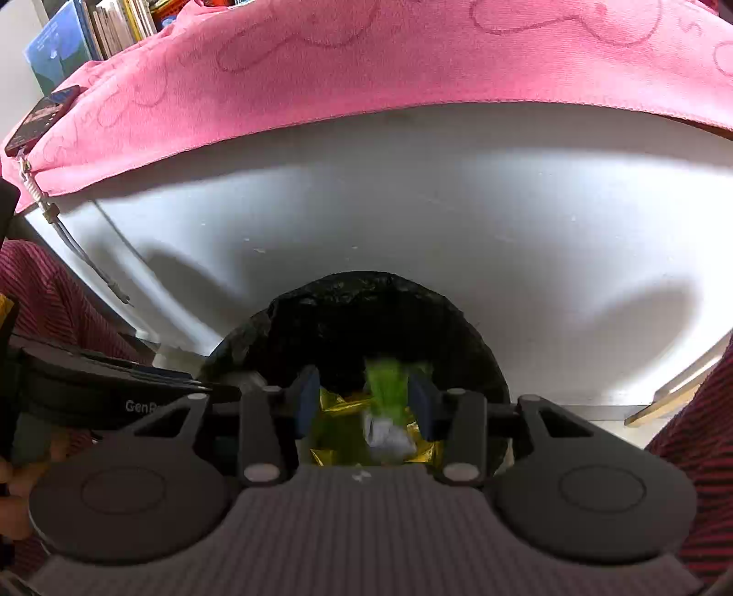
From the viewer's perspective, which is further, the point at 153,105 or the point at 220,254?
the point at 220,254

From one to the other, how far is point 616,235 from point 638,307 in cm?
12.2

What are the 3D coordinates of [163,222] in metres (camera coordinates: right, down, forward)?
(-0.253, -0.089, 0.377)

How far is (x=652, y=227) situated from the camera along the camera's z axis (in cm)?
21.3

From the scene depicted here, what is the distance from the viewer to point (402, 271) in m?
0.346

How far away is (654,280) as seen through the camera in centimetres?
25.4

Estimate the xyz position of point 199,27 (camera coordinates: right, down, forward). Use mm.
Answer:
(-98, -160, 143)

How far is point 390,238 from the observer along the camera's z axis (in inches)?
12.35

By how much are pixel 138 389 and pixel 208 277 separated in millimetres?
386

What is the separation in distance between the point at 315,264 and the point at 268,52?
0.245 meters

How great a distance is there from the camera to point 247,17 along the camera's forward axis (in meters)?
0.133

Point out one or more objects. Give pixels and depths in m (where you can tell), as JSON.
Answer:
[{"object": "black-lined trash bin", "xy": [366, 316], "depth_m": 0.362}, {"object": "yellow foil wrapper", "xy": [334, 404]}, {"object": "pink cloth", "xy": [366, 60], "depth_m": 0.143}, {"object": "green-and-white wrapper", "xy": [387, 404]}]

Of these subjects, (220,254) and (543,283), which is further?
(220,254)

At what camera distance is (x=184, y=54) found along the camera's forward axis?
15.2 cm

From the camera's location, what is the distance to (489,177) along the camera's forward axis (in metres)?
0.235

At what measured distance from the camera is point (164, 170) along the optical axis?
0.304 m

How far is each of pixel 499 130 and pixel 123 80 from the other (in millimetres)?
277

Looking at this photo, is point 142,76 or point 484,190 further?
point 484,190
